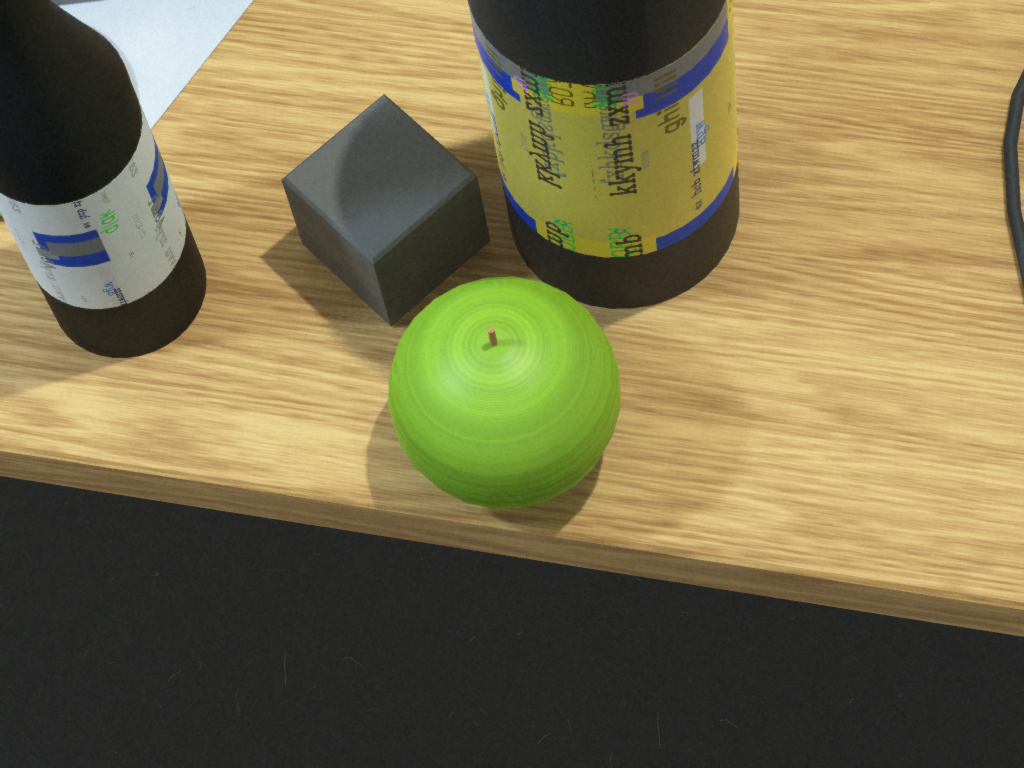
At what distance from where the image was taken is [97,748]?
1.724m

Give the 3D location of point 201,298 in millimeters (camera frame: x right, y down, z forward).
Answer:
(-118, -32, 1033)

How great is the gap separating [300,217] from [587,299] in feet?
0.365

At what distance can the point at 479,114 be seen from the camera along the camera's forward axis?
3.481 feet

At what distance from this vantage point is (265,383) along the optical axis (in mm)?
1017

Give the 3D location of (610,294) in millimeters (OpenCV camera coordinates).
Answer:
(36, -33, 1008)

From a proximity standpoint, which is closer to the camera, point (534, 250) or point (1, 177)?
point (1, 177)

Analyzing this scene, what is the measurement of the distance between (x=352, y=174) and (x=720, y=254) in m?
0.141

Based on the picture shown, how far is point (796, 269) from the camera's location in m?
1.018

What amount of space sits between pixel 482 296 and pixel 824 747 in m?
0.805

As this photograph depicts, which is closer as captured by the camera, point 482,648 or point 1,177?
point 1,177

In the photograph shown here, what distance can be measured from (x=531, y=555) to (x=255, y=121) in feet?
0.687

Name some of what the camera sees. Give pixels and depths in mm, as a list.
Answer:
- cube (387, 209): 986 mm

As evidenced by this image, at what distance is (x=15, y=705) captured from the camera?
174.2cm

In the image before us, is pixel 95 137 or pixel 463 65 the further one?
pixel 463 65

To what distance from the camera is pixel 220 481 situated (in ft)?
3.288

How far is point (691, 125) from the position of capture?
92.1 centimetres

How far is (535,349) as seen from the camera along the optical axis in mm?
929
